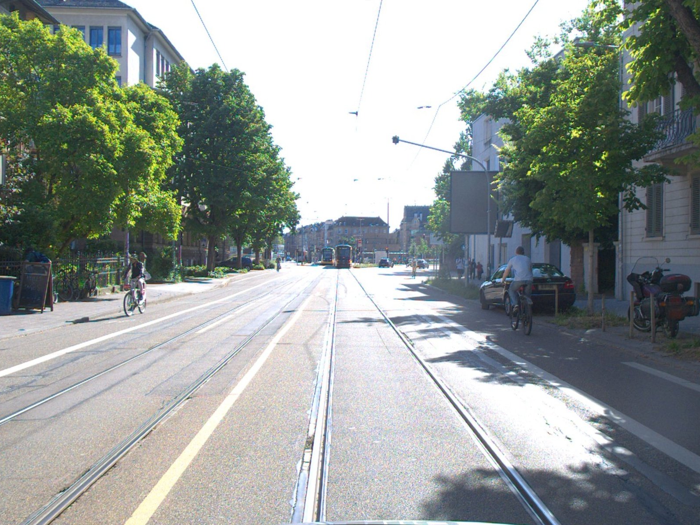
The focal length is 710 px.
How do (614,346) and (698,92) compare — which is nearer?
(698,92)

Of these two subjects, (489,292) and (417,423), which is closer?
(417,423)

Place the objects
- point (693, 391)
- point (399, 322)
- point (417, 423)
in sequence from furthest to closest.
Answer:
point (399, 322) → point (693, 391) → point (417, 423)

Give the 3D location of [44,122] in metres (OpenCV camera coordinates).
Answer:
(-10.63, -4.63, 24.79)

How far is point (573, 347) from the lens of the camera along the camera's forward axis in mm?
12328

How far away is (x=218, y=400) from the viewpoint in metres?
7.55

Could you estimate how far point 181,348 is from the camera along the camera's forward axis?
12011mm

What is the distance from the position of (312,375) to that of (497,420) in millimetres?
3123

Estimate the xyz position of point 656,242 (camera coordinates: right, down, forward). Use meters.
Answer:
(9.97, -0.63, 22.80)

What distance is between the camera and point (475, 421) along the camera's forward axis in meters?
6.82

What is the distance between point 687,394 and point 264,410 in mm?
4888

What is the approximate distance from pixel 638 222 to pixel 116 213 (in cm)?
1822

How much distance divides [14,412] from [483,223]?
30902mm

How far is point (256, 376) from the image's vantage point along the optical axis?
29.6ft

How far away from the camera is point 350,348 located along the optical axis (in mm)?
12139

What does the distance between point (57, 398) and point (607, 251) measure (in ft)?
88.3

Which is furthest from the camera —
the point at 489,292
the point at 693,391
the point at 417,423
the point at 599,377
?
the point at 489,292

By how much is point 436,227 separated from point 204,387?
35473mm

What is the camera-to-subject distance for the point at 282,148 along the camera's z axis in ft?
235

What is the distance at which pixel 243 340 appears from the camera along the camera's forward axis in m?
13.3

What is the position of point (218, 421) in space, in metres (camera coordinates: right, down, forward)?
(-1.23, 1.41, 6.63)

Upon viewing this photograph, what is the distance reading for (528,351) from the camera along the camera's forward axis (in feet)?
38.4

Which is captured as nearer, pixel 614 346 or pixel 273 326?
pixel 614 346
